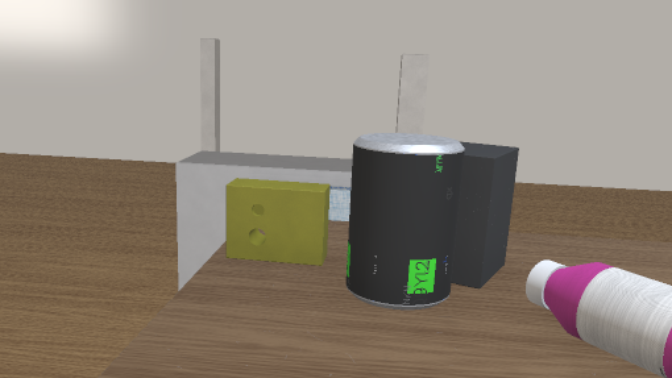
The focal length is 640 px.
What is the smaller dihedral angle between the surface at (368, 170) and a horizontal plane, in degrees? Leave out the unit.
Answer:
90
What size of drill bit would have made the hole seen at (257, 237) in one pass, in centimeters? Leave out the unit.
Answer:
1.4
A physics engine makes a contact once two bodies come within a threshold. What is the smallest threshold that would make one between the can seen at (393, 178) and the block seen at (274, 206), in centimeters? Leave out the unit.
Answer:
3.9
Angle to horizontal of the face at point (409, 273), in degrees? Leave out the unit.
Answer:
90
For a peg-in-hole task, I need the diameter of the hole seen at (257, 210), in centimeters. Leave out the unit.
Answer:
1.0
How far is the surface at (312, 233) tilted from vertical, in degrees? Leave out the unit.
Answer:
0
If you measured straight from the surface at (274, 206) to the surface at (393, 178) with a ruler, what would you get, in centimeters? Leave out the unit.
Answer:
13.0
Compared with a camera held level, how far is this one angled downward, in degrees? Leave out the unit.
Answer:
11
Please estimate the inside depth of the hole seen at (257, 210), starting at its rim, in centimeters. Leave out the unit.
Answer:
0.5
